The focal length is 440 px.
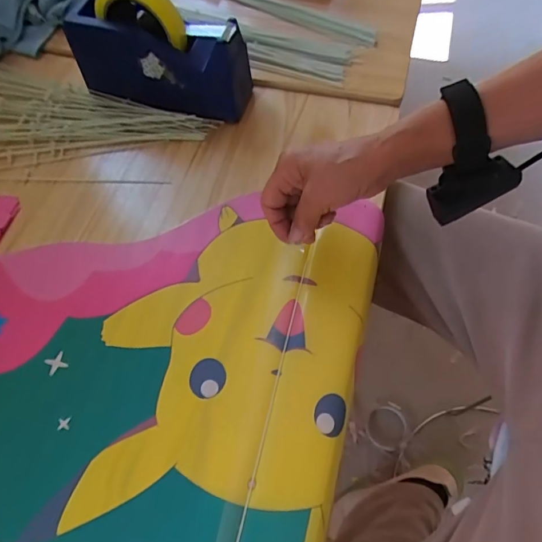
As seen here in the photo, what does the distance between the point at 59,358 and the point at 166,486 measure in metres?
0.163

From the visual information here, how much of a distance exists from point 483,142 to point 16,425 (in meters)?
0.461

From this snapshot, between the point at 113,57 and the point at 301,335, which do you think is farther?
the point at 113,57

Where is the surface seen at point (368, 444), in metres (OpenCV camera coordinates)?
(0.192, 0.341, 0.834)

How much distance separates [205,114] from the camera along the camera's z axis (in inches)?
22.10

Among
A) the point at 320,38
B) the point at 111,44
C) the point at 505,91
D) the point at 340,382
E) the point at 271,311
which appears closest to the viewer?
the point at 505,91

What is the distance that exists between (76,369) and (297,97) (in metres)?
0.418

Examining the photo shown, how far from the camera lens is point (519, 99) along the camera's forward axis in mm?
331

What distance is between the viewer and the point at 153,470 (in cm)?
36.6

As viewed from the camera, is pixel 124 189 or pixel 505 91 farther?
pixel 124 189

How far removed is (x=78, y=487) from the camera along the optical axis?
363mm

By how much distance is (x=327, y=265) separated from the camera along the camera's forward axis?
448 millimetres

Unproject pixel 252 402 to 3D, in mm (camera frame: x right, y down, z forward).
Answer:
(-17, 119, 389)

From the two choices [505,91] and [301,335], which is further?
[301,335]

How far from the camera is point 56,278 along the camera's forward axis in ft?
1.523

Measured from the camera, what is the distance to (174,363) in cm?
41.2

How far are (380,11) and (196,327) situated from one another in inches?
19.31

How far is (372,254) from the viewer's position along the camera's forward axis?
456 millimetres

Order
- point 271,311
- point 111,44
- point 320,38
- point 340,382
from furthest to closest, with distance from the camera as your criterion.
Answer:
point 320,38
point 111,44
point 271,311
point 340,382

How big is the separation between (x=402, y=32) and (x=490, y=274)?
34.9 cm

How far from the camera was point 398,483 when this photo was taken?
0.676 meters

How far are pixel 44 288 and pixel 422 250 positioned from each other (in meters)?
0.407

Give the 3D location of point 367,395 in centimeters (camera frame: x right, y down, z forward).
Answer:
(19.9, 25.5, 87.9)
